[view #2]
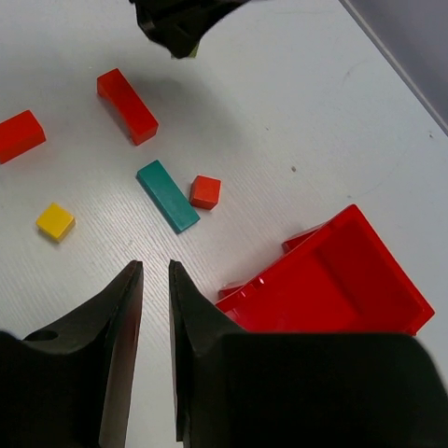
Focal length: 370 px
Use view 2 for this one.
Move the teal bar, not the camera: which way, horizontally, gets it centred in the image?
right
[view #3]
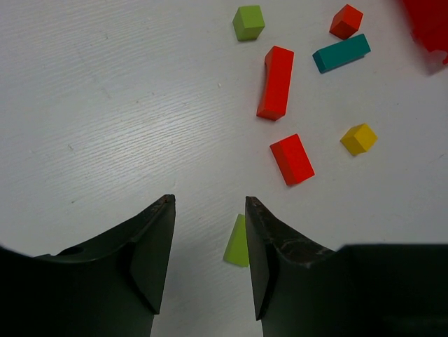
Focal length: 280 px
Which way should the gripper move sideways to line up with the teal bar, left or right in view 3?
right
